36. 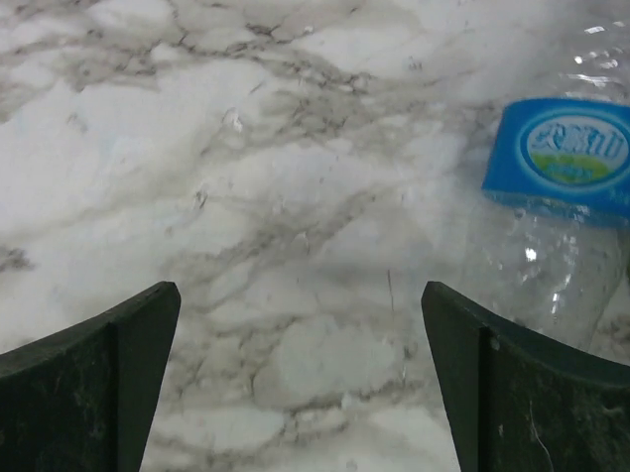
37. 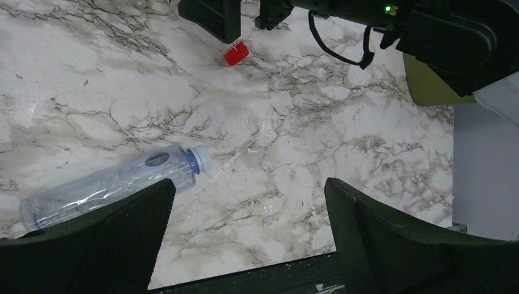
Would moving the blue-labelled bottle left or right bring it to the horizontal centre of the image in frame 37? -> right
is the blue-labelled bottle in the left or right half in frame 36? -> right
